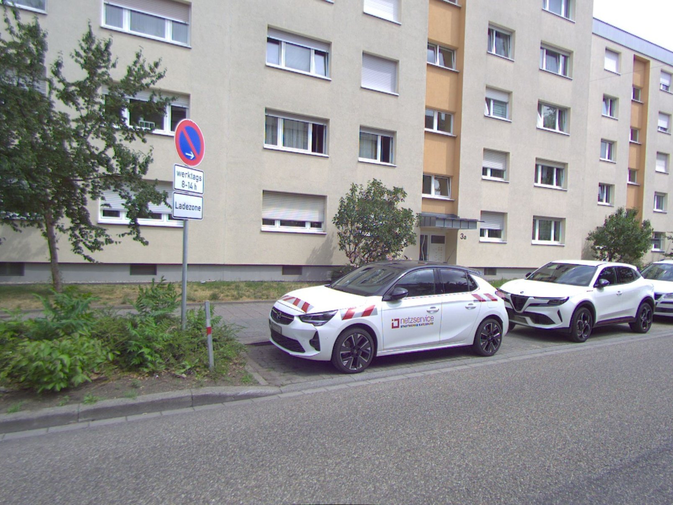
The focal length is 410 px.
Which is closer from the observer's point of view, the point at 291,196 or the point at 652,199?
the point at 291,196

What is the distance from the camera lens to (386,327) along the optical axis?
18.7 ft

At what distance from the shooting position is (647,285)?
974 centimetres

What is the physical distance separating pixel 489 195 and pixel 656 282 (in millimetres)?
9331

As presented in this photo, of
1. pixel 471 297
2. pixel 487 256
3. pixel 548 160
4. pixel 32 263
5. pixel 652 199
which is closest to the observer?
pixel 471 297

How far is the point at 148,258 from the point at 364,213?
283 inches

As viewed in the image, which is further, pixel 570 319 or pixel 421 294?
pixel 570 319

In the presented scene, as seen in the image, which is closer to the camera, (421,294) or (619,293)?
(421,294)

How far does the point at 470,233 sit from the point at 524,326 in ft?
34.1

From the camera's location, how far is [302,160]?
15082mm

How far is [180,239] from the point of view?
43.8 ft

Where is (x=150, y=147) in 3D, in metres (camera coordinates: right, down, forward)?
(-5.75, -3.14, 12.87)

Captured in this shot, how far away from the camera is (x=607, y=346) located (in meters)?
7.53

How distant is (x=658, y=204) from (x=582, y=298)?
29832mm

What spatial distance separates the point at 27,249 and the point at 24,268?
51 centimetres

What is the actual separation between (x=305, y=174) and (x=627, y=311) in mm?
10498

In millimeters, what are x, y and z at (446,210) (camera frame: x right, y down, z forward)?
(4923, -1799, 18599)

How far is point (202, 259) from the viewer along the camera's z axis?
1370 centimetres

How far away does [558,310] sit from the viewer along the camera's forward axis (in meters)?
7.89

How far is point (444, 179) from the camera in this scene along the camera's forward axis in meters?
18.9

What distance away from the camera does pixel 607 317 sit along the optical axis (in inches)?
351

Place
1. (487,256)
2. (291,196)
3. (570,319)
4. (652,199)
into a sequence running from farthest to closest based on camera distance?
(652,199), (487,256), (291,196), (570,319)

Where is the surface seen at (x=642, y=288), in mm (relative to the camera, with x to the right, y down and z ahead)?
(7059, 789, 9508)
